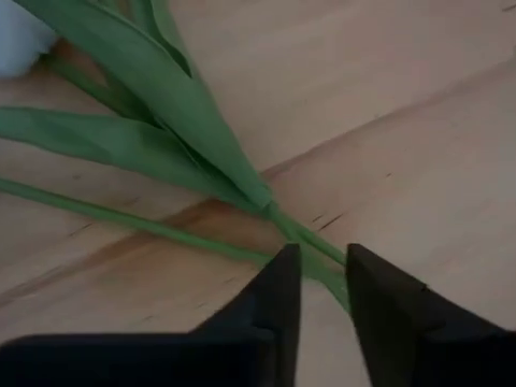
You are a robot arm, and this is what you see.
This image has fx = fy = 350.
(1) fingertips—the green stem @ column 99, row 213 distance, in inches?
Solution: 3.4 inches.
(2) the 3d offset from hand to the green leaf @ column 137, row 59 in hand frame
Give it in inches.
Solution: Left: 2.3 inches, then up: 2.3 inches, then forward: 0.7 inches.
